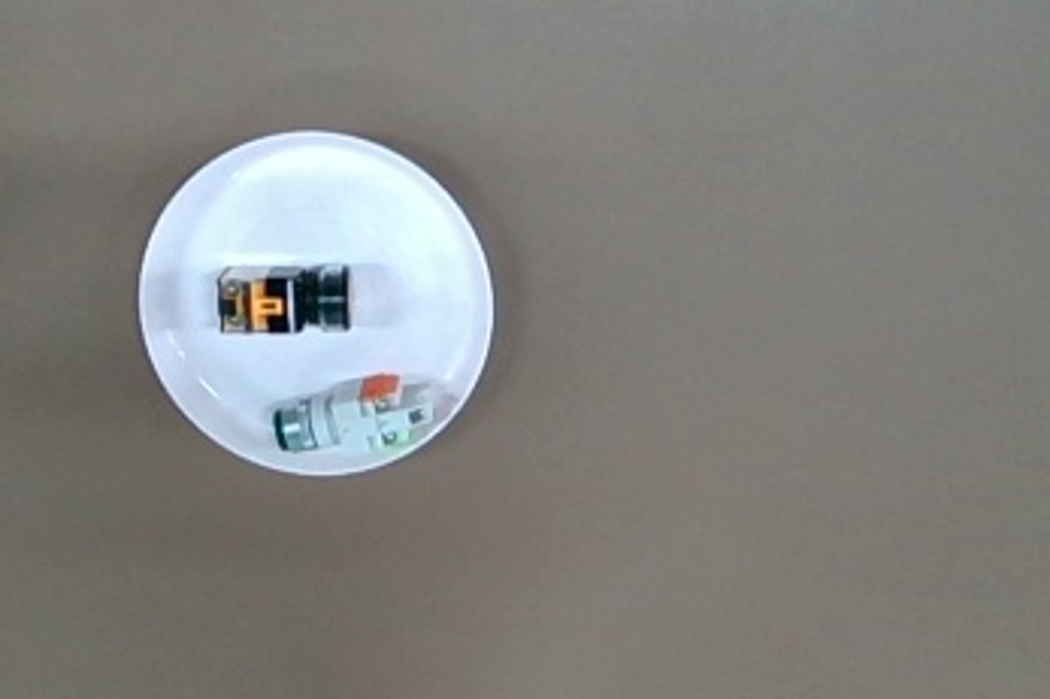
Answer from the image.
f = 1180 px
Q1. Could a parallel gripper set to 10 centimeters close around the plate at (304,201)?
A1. Nope

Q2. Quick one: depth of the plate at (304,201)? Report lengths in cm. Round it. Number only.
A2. 61

